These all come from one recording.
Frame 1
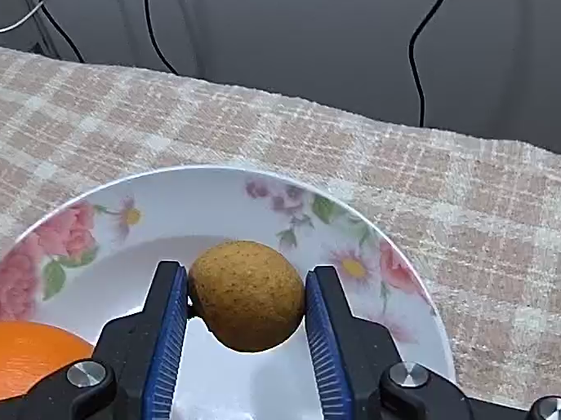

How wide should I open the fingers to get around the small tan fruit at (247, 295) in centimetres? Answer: 2.6
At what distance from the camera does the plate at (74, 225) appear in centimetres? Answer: 19.5
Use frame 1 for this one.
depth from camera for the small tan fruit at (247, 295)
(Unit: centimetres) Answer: 11.3
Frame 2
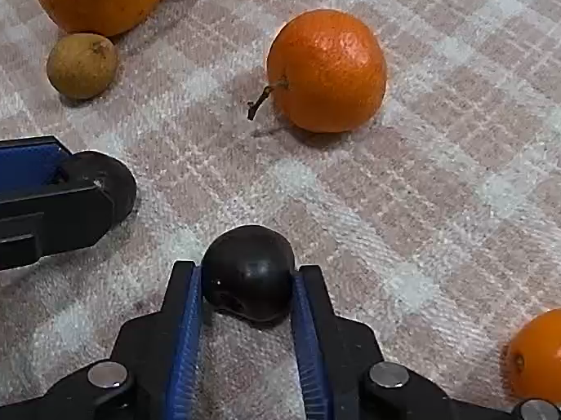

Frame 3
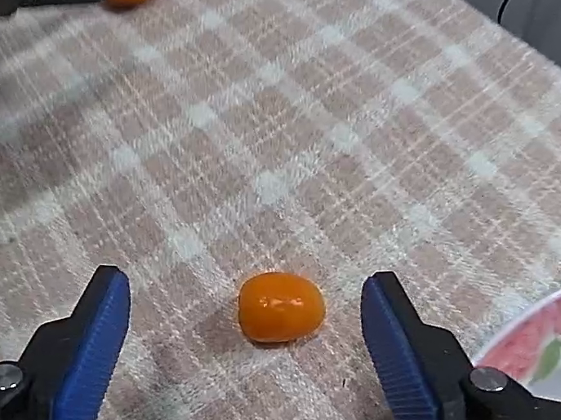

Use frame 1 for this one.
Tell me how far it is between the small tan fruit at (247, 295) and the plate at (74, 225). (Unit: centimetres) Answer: 10.8
